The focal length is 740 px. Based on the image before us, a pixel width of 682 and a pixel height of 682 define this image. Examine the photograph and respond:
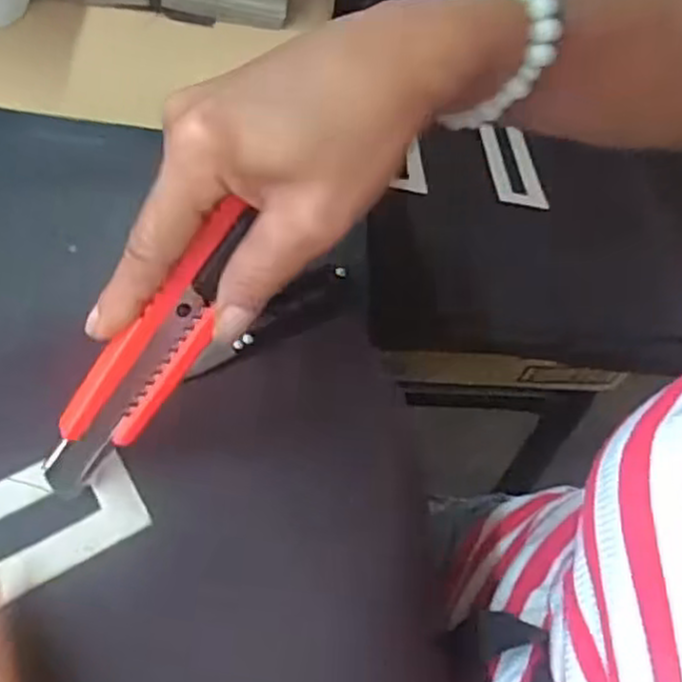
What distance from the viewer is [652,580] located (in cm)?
21.7

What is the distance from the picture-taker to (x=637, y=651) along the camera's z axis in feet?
0.71

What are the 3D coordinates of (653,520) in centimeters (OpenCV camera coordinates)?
(8.1, 4.7, 22.0)

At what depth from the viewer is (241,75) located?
0.22 metres

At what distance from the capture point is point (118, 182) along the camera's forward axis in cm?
34.9

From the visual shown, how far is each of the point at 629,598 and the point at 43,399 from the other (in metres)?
0.21

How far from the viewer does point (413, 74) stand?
223mm

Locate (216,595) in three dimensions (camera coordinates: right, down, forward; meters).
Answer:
(-0.048, 0.094, 0.281)

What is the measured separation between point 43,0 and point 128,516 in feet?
1.25

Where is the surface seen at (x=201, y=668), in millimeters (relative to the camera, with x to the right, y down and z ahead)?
(-52, 116, 271)

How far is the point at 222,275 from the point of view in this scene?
248 millimetres

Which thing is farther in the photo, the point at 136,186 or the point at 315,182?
the point at 136,186

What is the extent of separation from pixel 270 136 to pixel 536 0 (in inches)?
4.00

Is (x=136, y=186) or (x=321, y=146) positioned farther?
(x=136, y=186)

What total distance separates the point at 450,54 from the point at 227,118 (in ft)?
0.23

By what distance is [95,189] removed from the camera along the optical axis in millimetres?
343

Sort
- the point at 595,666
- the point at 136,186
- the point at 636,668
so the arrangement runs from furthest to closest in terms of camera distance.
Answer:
the point at 136,186
the point at 595,666
the point at 636,668

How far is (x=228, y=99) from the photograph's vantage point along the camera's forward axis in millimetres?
218

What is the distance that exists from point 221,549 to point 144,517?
1.33 inches

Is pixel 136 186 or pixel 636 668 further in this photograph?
pixel 136 186

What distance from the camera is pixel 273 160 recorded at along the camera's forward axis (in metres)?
0.22

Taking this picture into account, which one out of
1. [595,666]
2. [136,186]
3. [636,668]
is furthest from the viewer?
[136,186]

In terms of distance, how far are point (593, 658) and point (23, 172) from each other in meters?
0.31
